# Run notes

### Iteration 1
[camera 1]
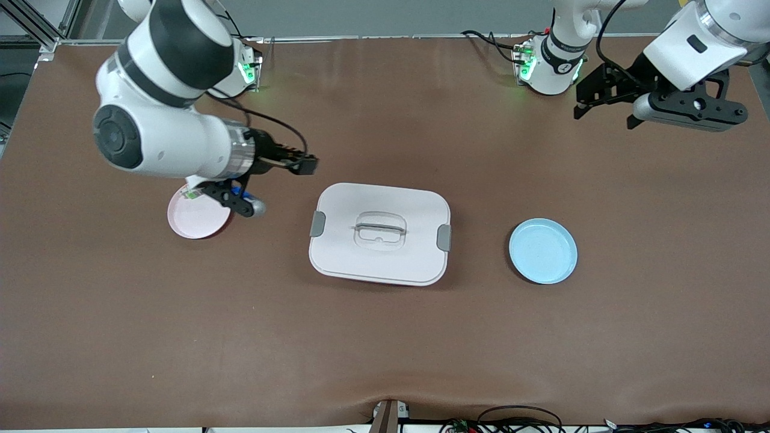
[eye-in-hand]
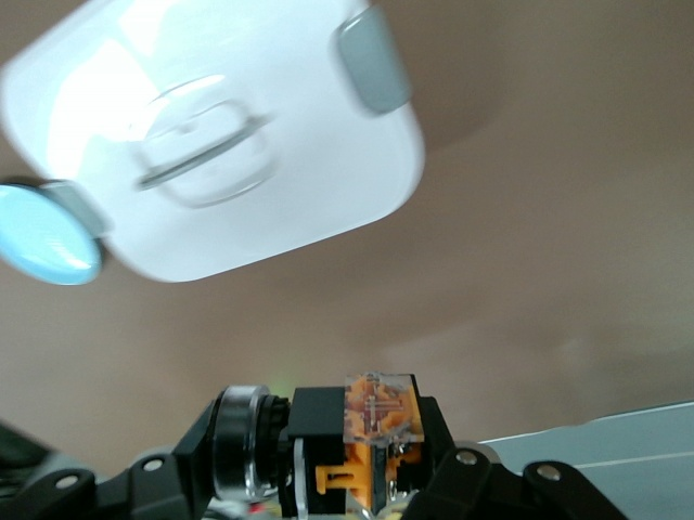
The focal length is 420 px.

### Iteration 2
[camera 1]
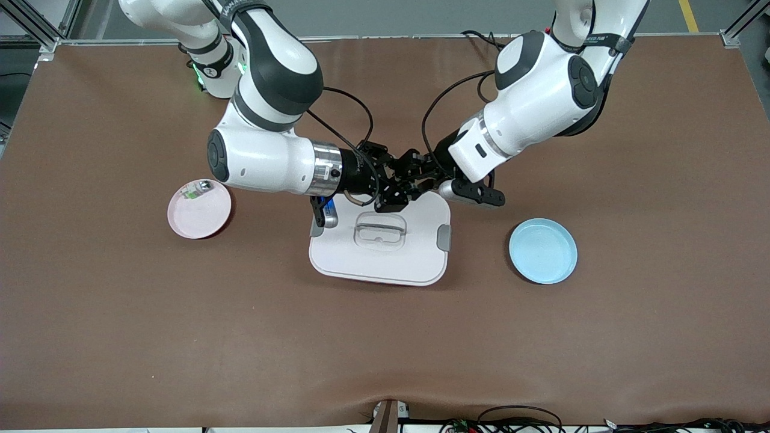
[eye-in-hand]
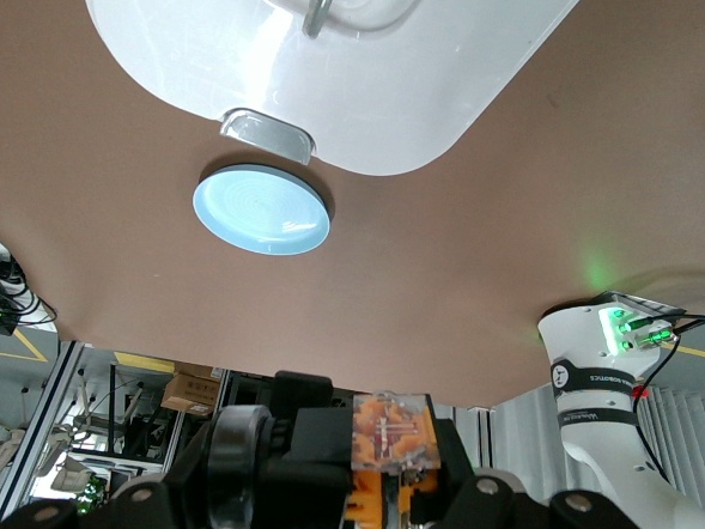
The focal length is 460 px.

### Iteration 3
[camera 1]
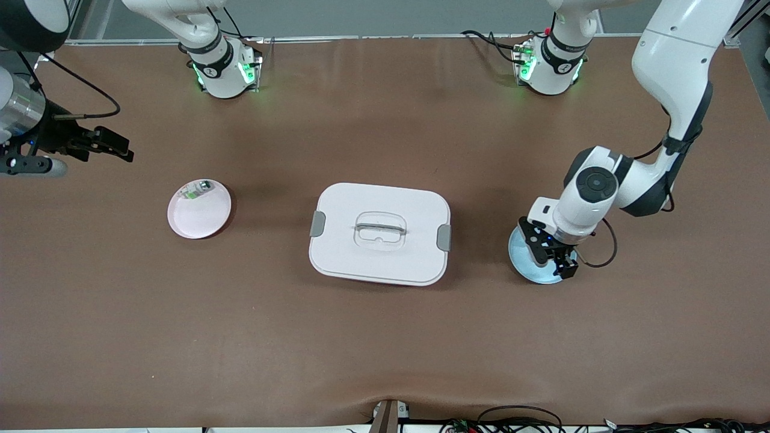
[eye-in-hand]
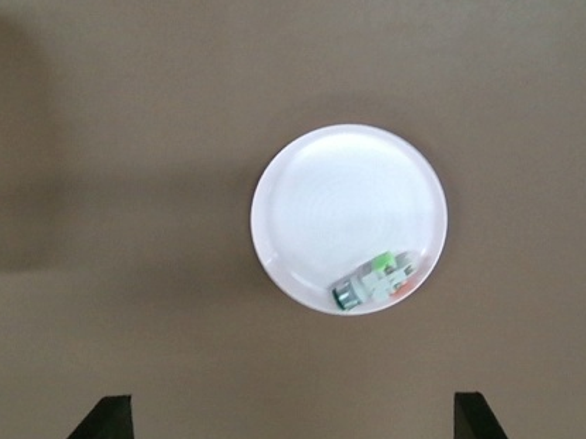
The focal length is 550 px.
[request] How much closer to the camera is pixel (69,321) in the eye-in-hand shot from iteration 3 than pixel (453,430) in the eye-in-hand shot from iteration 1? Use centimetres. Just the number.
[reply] 24.1
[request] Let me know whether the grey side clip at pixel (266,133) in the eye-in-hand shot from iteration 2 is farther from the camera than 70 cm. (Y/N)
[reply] N
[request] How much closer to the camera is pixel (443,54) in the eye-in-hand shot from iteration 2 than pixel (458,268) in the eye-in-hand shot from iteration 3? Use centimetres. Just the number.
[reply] 26.7
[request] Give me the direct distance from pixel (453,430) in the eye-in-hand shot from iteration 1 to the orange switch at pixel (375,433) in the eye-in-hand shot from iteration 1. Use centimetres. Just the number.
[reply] 79.4
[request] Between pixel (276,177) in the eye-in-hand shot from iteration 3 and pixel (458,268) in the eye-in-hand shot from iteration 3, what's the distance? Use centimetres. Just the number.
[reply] 20.0
